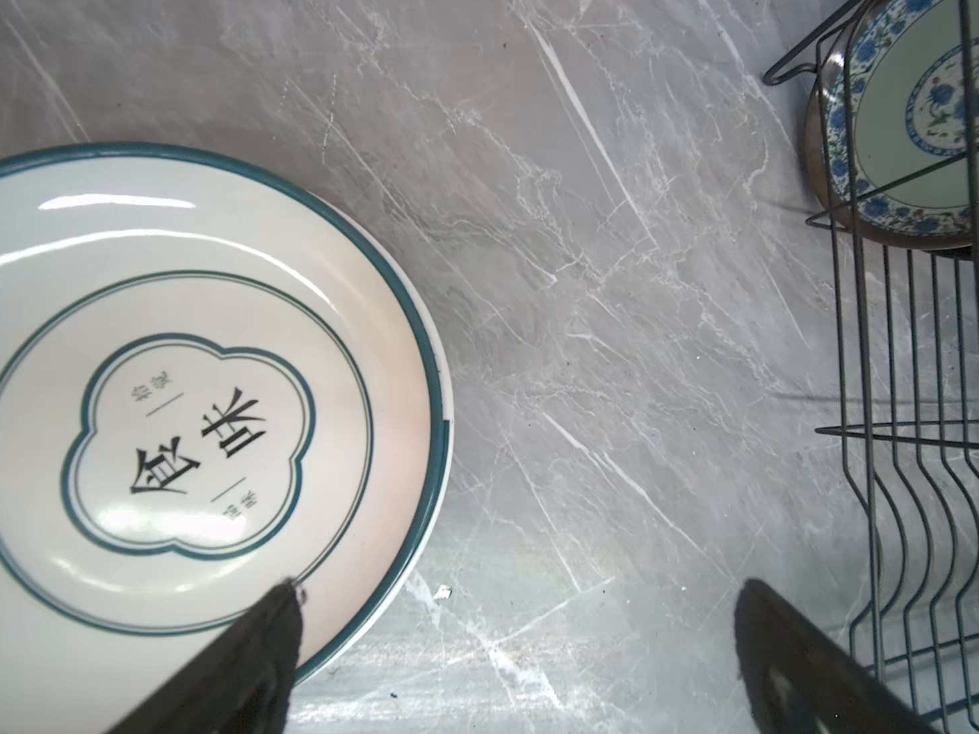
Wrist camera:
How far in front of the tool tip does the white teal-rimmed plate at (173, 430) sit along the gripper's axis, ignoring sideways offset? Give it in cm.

6.6 cm

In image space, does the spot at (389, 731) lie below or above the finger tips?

Below

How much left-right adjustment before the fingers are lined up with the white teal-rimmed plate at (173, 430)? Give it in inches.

Left: 4.6 in

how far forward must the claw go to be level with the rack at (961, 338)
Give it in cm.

25.5 cm

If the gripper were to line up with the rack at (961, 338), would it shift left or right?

Right

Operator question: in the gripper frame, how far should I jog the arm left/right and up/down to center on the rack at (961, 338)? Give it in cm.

Right: 35.2 cm, down: 6.2 cm

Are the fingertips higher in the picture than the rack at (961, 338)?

No

